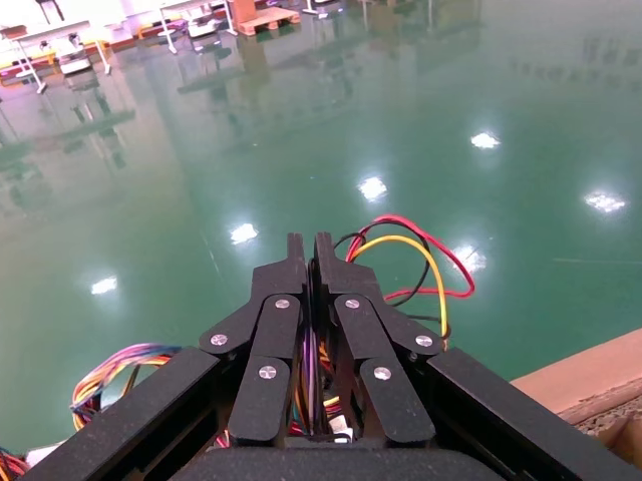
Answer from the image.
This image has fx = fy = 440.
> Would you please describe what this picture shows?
A black gripper with colourful wires around it is held above a shiny green floor, with a brown box at the right and tables and chairs in the background.
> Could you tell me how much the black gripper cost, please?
I can't tell from the photo.
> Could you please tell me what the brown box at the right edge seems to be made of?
It seems to be made of cardboard.
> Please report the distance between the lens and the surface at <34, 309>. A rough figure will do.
about 2.1 meters
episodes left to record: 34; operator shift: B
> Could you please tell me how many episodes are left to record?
There are 34 episodes left to record.
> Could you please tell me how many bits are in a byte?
Eight bits.
